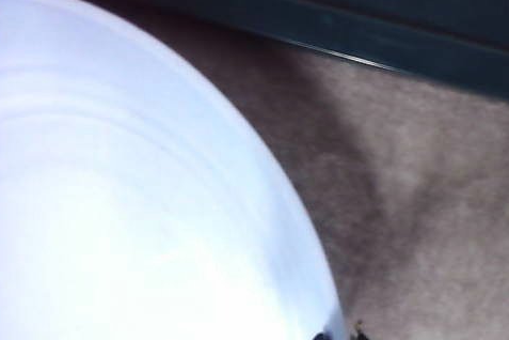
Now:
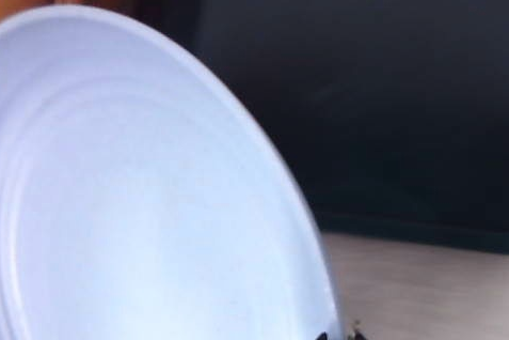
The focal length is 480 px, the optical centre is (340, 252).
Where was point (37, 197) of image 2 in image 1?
out of view
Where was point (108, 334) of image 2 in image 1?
out of view
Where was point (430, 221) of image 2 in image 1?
[425, 30]
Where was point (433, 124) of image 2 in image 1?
out of view
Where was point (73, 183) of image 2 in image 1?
out of view
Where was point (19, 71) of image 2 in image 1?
out of view
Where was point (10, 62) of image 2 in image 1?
out of view
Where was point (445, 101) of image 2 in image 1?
out of view
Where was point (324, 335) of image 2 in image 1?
on the gripper
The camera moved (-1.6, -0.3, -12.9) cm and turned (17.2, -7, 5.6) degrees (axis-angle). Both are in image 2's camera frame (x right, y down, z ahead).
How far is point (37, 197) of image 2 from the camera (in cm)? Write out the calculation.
Same point in image 1: out of view, so can't triangulate
Estimated depth ≈ 17.3 cm
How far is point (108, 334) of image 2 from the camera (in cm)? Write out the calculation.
Same point in image 1: out of view, so can't triangulate
Estimated depth ≈ 17.8 cm
